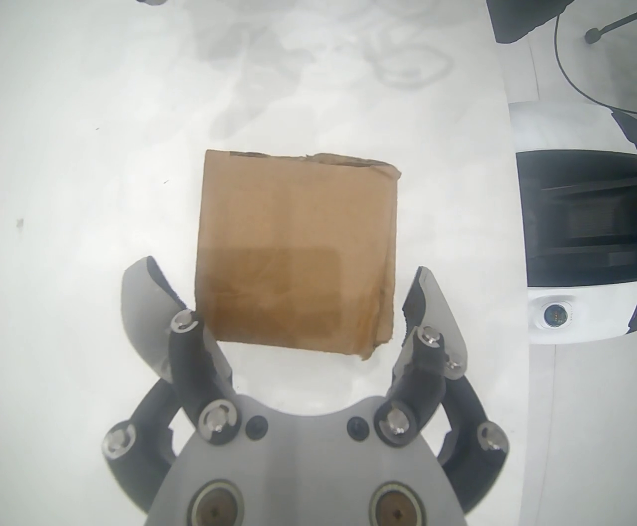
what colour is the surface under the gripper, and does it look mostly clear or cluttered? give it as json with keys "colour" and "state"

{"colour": "white", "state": "mostly clear"}

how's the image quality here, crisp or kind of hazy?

a bit hazy and soft, but bright

What is the distance between the camera and the carton at <296, 253>? In cm, please. No need to be exact. Return JSON.

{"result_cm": 10}

What is the direct line distance between pixel <149, 16> and the carton at <296, 253>? In cm, please. No need to be exact. Return JSON.

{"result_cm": 26}

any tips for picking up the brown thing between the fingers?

grip it gently by its opposite sides, since the edges look worn and could crumple.

